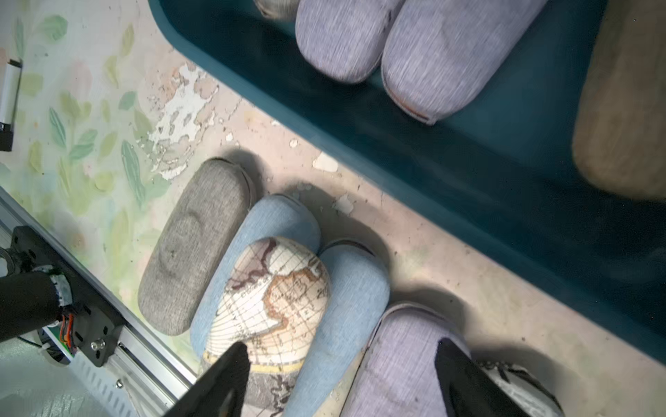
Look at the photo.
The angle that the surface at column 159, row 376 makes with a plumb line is 90 deg.
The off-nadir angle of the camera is 17 deg.
